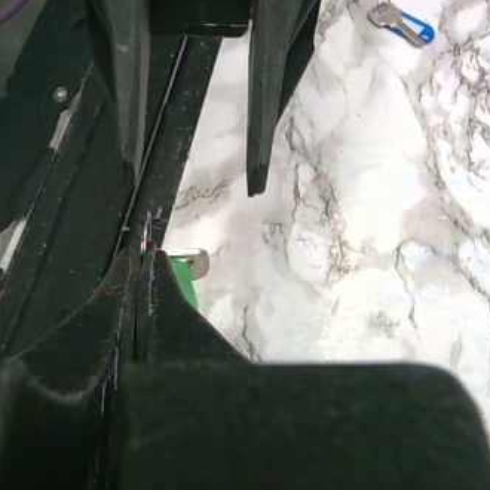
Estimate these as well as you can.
| the key left-right relation to gripper | right |
| the key depth along approach from the jaw tips | 33.2 centimeters |
